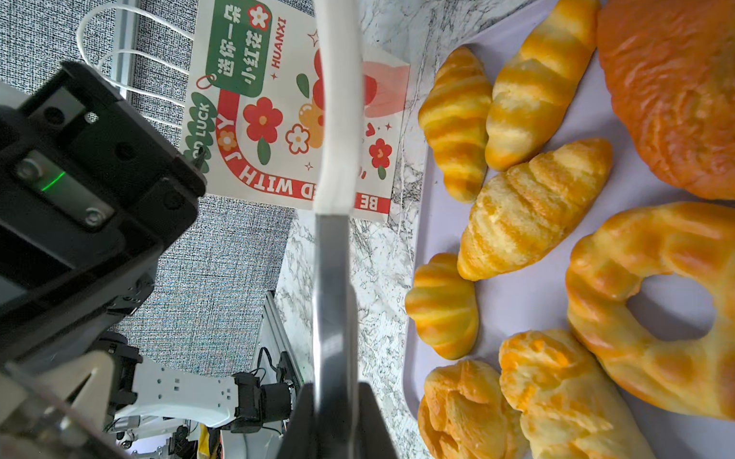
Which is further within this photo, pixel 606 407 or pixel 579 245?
pixel 579 245

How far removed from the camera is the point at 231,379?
0.553m

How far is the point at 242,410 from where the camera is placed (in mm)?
549

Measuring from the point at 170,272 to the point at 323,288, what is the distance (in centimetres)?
84.5

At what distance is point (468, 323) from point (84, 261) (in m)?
0.280

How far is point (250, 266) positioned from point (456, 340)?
0.676 m

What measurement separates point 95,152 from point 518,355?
259mm

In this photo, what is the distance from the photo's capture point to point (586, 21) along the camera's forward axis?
236 mm

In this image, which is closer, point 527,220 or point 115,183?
point 115,183

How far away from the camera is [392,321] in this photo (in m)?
0.422

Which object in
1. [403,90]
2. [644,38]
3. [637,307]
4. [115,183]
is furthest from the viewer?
[403,90]

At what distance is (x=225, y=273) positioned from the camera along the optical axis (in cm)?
82.2

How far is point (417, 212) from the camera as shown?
0.403 m

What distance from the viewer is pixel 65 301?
8.1 cm

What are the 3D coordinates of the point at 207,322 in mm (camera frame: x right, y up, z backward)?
(-438, -237, -849)

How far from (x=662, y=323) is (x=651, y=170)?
0.084 meters

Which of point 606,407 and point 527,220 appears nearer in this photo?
point 606,407

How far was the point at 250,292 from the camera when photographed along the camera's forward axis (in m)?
0.875

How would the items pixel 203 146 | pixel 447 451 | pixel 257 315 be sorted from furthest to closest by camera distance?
pixel 257 315 → pixel 203 146 → pixel 447 451

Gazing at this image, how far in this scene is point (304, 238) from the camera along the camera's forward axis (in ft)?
2.310

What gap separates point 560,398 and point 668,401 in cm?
4.8

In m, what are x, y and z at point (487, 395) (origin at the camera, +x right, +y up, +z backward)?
(0.090, -0.119, -0.260)

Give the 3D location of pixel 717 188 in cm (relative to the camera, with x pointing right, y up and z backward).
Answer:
(17.4, 2.0, -17.8)
